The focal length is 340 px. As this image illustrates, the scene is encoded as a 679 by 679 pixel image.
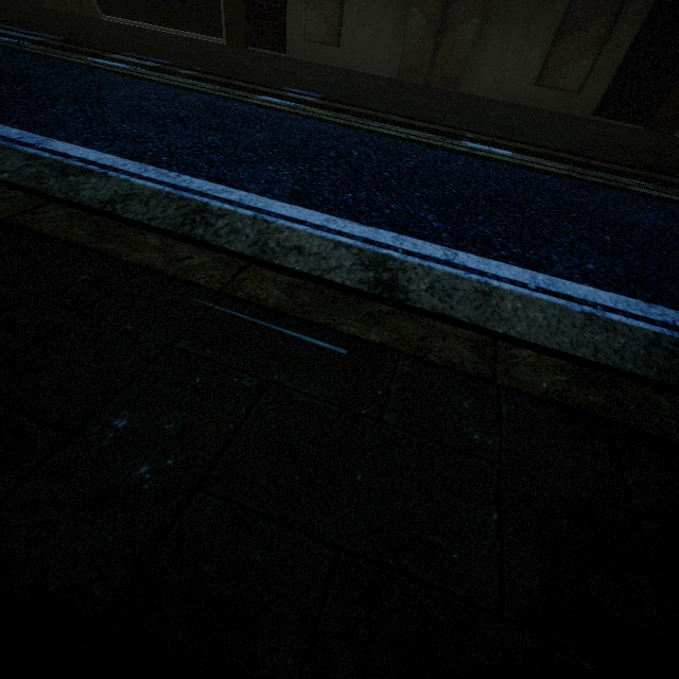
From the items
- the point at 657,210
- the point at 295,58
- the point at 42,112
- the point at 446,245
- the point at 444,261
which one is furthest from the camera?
the point at 295,58

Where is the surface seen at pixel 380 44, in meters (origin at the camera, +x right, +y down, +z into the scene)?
(1.00, -7.25, 8.33)

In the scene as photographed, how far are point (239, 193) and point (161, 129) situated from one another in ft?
5.26

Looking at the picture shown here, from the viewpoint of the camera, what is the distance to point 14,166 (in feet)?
7.46

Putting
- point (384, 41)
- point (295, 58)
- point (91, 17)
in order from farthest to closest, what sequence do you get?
point (91, 17) > point (295, 58) > point (384, 41)

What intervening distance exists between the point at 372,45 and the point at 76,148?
28.4ft

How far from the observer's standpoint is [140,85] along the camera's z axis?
14.8 feet

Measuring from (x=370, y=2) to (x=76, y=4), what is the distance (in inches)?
352

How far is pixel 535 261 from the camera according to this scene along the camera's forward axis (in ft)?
7.32

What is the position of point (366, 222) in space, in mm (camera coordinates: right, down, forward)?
(186, -805, 2332)

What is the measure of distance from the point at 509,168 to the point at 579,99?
637cm

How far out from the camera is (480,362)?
143 centimetres

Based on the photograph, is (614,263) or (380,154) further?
(380,154)

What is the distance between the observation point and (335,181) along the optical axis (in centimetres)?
283

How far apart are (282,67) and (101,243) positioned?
789 centimetres

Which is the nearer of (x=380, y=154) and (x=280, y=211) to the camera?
(x=280, y=211)

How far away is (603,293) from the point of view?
6.70 ft

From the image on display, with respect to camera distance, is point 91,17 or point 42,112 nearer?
point 42,112

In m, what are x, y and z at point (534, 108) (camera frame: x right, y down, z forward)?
(4.54, -5.38, 7.91)

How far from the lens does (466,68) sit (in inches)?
319

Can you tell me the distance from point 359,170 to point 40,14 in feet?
39.1

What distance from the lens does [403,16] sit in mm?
7891

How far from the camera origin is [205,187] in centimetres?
240
